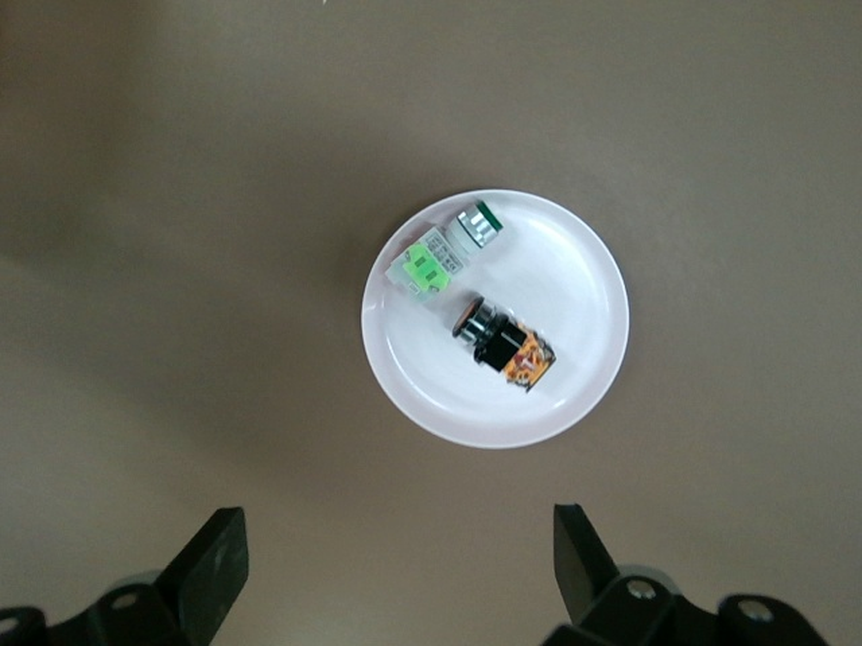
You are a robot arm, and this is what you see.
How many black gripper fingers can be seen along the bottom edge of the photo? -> Two fingers
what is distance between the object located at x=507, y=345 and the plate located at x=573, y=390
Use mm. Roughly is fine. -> 67 mm
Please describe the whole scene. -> A white dish sits on a plain brownish-grey surface, holding a pale item with a bright green label and a black item with an orange patterned part. Black gripper parts reach in from the bottom corners, and a soft shadow falls across the left side.
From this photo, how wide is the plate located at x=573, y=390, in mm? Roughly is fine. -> 186 mm
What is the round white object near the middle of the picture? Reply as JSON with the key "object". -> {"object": "plate"}
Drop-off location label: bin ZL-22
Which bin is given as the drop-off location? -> The drop-off location is bin ZL-22.
